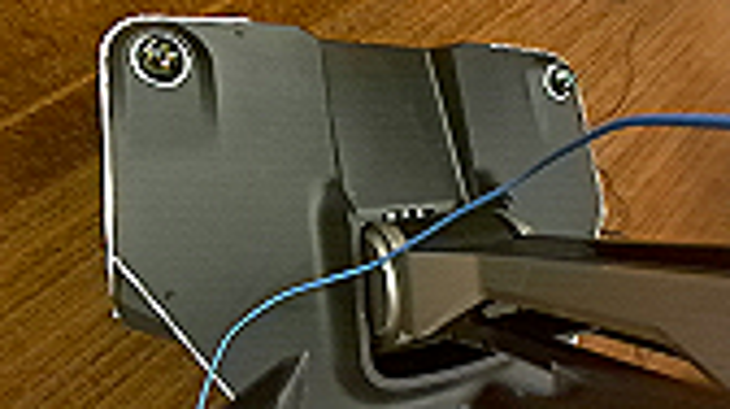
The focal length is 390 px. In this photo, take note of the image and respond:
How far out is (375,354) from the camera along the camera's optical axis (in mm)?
405

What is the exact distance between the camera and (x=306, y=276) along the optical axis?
1.328 ft

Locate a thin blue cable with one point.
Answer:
(328, 280)

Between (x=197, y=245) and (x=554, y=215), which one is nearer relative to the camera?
(x=197, y=245)

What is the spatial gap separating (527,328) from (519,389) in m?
0.255

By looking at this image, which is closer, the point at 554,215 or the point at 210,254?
the point at 210,254

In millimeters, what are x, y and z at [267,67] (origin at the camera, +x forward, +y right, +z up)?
(437, -108, 152)

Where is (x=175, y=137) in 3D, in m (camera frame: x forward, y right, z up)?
(0.393, -0.188, 0.067)

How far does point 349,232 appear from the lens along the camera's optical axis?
39.2 cm

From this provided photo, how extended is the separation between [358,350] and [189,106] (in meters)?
0.299

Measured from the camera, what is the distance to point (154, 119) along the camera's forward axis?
15.27 inches

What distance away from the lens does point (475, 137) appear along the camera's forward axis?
1.751ft

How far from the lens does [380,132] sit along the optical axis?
511 mm

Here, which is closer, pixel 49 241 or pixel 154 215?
pixel 154 215

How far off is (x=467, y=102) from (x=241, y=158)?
1.021 ft

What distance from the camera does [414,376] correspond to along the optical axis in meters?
0.401

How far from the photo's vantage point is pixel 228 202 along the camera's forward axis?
1.307ft

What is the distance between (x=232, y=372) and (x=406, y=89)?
406 millimetres
